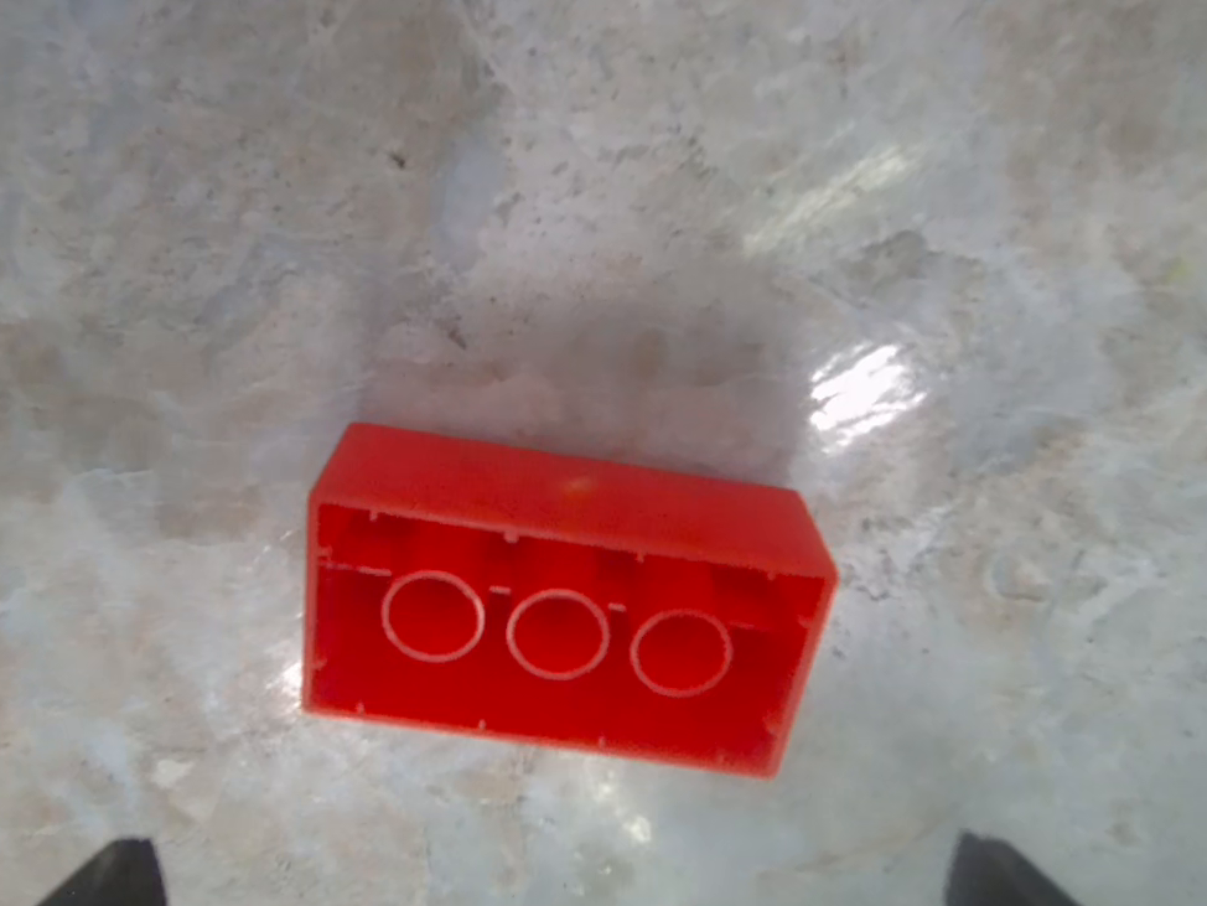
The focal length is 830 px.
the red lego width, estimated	35 mm.
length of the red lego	63 mm.
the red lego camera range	104 mm.
